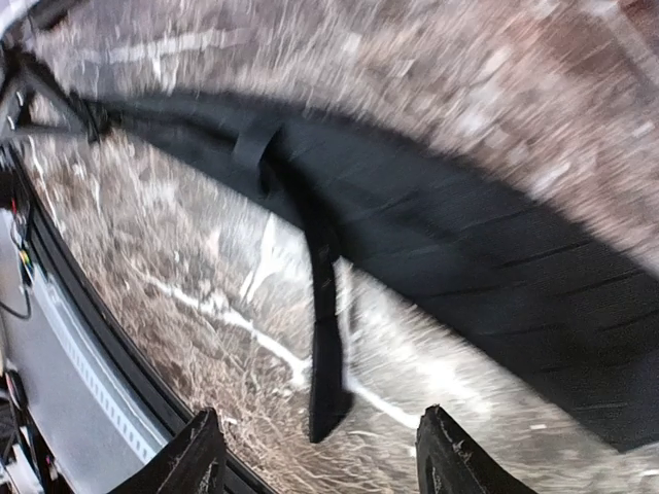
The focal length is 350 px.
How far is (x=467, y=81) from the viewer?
130 mm

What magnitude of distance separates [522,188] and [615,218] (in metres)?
0.042

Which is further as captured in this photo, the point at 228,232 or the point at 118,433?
the point at 118,433

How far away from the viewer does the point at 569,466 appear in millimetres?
116

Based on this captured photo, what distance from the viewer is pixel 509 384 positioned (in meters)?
0.131

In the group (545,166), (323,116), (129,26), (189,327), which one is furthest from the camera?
(129,26)

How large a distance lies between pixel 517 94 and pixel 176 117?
200mm

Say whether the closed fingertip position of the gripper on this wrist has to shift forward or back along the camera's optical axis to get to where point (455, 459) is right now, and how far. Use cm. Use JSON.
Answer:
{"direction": "back", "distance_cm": 2.7}

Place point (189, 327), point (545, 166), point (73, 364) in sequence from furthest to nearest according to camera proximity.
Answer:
point (73, 364) > point (189, 327) > point (545, 166)

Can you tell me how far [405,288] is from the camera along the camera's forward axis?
0.150m

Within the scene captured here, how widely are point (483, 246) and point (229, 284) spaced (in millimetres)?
137

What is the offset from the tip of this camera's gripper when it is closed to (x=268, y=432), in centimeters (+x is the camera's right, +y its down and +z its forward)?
(-3.2, 6.2, 10.2)

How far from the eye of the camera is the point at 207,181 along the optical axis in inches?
7.87

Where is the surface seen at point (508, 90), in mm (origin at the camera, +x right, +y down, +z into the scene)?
(78, -65, 122)

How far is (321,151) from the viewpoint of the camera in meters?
0.164

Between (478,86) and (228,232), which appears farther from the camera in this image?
(228,232)

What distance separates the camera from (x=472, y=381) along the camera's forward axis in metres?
0.139

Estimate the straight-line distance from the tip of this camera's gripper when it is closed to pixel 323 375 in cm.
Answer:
7.4

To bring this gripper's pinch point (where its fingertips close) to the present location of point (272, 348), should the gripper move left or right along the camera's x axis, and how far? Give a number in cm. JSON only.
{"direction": "left", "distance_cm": 2.6}

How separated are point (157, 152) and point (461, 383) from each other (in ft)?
0.760

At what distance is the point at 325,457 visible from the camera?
0.177m

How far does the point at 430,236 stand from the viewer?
143mm

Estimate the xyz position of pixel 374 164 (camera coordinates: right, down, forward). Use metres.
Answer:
(0.024, -0.037, 0.153)

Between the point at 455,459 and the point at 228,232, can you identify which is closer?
the point at 455,459

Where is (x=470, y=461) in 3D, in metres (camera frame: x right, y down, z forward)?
(0.033, 0.047, 0.062)

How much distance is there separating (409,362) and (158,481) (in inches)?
4.77
